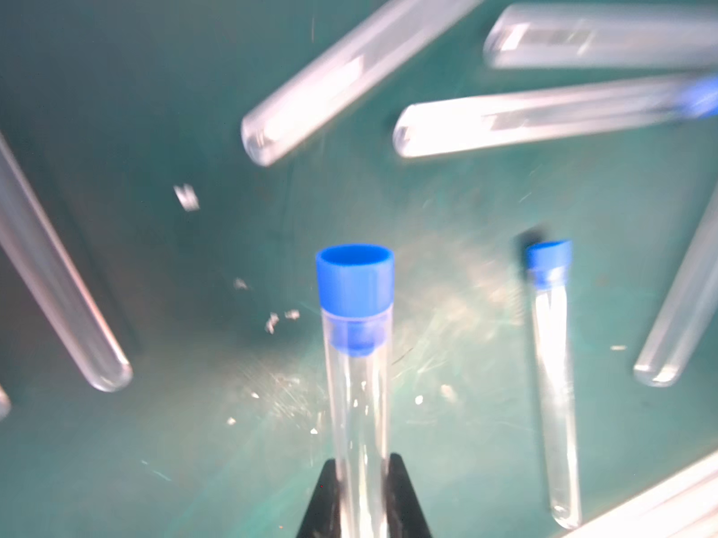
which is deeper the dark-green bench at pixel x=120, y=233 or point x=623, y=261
point x=623, y=261
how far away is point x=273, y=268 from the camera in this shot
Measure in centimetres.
13.6 cm
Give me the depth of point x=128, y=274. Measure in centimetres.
12.9 cm
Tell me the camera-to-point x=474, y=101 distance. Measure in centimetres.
13.5 cm
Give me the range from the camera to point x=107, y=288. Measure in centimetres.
12.9 cm
